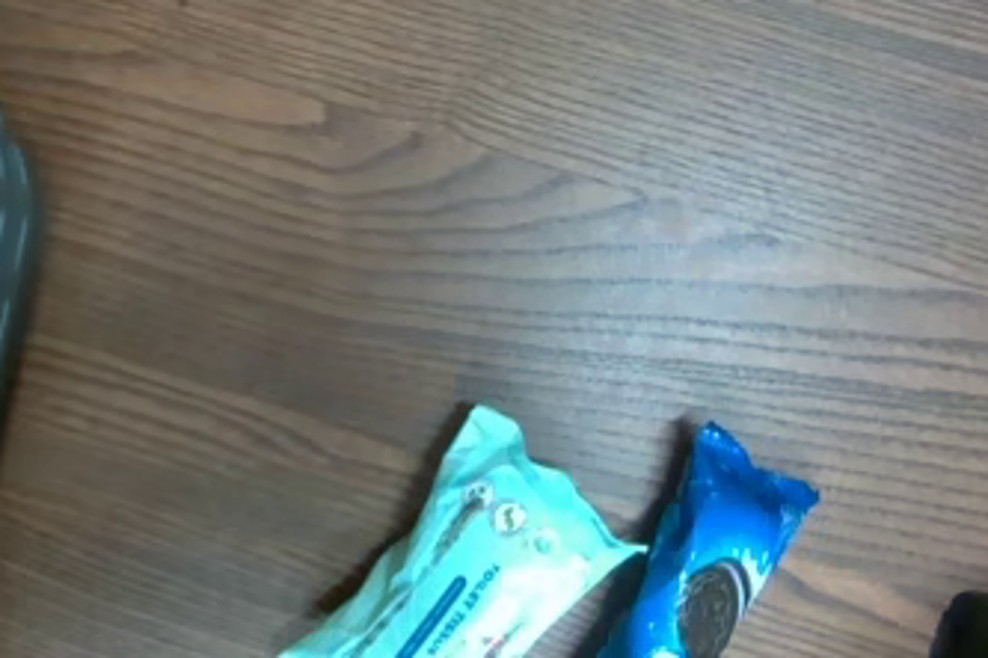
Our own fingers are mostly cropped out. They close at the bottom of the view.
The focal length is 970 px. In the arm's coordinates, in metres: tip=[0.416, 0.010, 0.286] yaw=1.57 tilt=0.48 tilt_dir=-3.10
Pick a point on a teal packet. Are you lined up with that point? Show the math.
Teal packet: at (508, 549)
Spot straight below the gripper: (424, 404)
Offset right in the picture ≈ 0.032 m
Offset up in the picture ≈ -0.051 m
Picture right, in the arm's axes = (cos(yaw), sin(yaw)) = (cos(1.57), sin(1.57)) = (0.001, 1.000)
Picture up, in the arm's axes = (-sin(yaw), cos(yaw)) = (-1.000, 0.001)
Move = offset right * picture right + offset up * picture up = 0.032 * (0.001, 1.000) + (-0.051) * (-1.000, 0.001) = (0.051, 0.032) m
Target = tip + move = (0.416, 0.010) + (0.051, 0.032) = (0.467, 0.042) m
Distance to move = sqrt(0.051^2 + 0.032^2) = 0.060 m
Lined up (within 0.02 m)? 0.060 >= 0.02, so no
